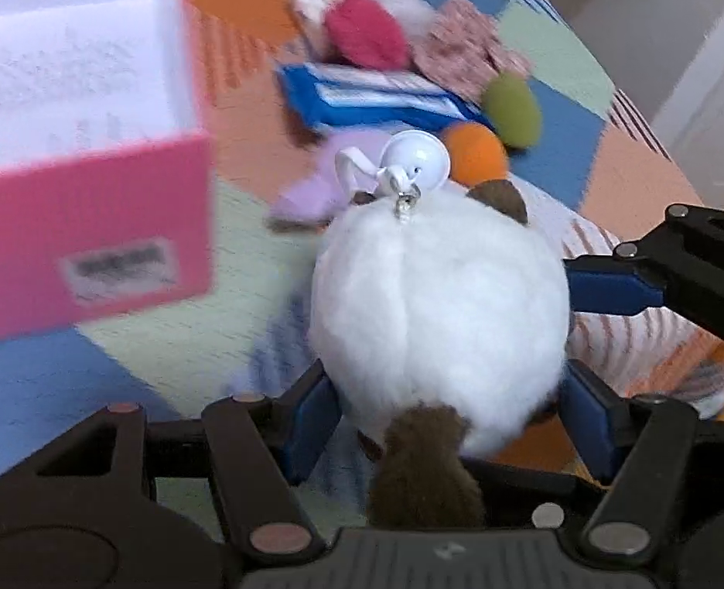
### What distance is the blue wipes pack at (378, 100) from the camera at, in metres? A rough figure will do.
Approximately 0.33 metres.

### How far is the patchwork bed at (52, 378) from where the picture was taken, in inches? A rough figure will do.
Approximately 10 inches.

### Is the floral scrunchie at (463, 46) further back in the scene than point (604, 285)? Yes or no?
Yes.

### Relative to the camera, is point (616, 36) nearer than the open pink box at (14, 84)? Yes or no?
No.

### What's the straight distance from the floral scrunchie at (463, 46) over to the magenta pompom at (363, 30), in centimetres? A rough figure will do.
Approximately 7 centimetres.

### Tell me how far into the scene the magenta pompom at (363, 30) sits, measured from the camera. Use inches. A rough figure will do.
Approximately 14 inches.

